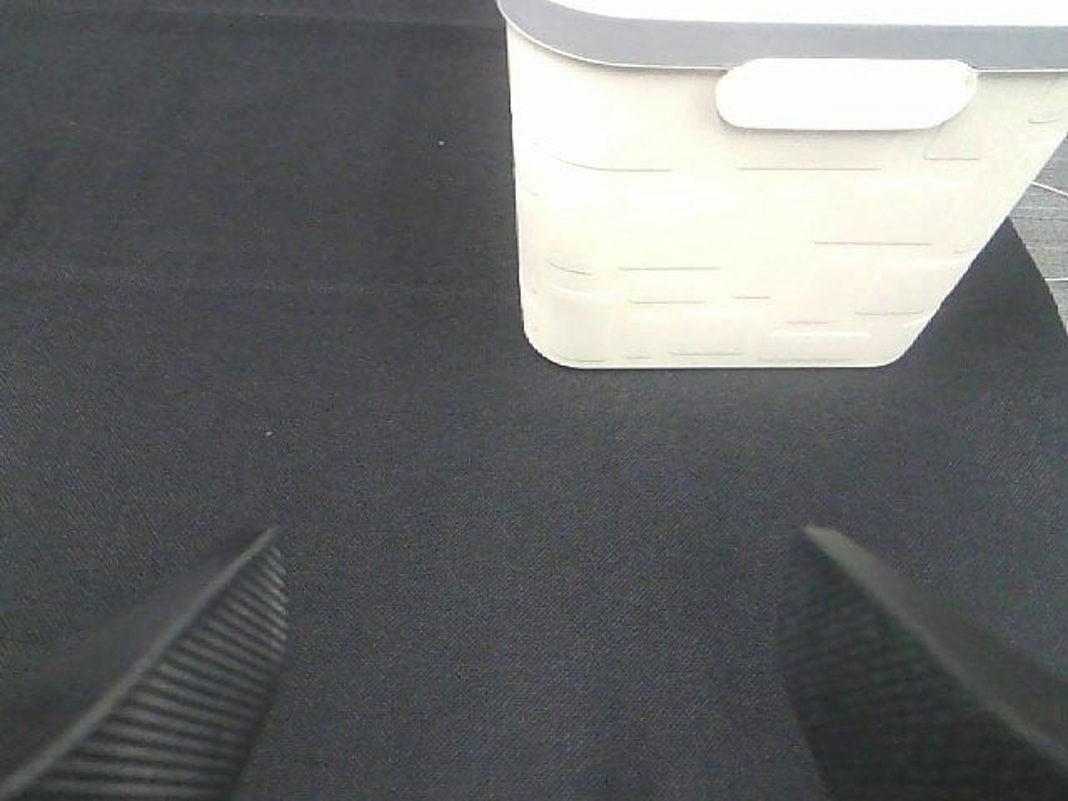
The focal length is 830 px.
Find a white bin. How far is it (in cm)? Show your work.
Pixel: (720, 217)
Edge pixels: (516, 184), (1030, 184)
Size in the image = 1030 - 516 = 514 px
Physical size ~ 20.9 cm
Distance from the camera = focal length * physical size / size in the image = 830 * 20.9 / 514 = 33.7 cm
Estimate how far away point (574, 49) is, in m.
0.281
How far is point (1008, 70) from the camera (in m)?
0.289
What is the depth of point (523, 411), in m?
0.439
